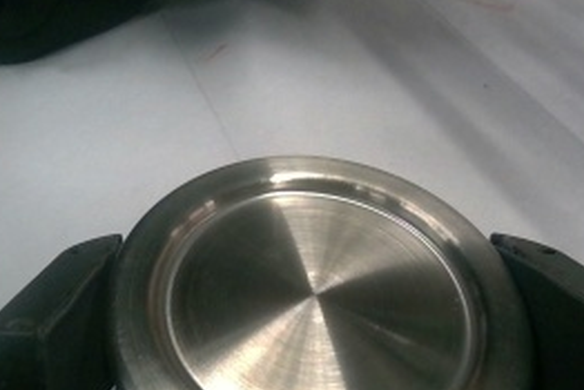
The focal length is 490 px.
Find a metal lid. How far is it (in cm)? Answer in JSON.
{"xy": [322, 337], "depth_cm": 7.3}
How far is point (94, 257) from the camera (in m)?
0.08
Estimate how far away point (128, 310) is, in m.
0.07
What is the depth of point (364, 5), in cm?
18.2
